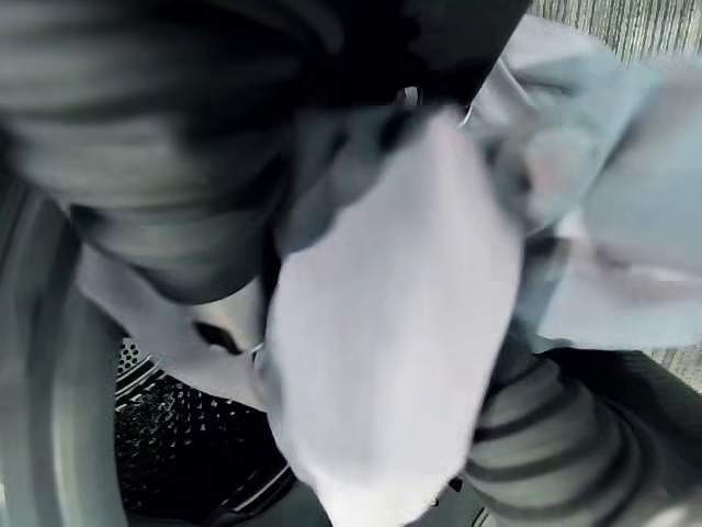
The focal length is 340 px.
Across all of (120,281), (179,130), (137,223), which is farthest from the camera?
(120,281)

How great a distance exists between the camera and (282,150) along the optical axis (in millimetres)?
75

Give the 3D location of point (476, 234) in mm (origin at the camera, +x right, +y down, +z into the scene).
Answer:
(34, -11, 83)

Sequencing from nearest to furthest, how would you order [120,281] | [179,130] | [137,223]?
[179,130] < [137,223] < [120,281]

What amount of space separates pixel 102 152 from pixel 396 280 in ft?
0.209

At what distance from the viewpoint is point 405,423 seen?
0.247ft

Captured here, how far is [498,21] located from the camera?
0.066m

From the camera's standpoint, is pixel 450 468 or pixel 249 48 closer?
pixel 249 48

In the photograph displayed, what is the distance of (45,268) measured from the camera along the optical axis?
8.2 cm

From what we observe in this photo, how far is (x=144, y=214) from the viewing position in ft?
0.212

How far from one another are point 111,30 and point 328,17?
0.041 meters

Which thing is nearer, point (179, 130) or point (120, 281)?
point (179, 130)

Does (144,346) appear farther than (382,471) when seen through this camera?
Yes

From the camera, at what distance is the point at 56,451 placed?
0.090 metres

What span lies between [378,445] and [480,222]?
55 millimetres

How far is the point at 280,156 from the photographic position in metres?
0.074

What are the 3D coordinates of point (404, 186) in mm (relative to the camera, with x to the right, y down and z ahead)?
(17, -22, 81)

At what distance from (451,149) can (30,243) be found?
0.095 meters

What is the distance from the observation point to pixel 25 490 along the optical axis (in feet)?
0.275

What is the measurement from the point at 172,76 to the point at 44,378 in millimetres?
88

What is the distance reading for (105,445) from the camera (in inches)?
4.34

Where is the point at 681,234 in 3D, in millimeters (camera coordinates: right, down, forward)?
(80, -10, 79)

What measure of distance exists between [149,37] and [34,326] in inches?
3.24
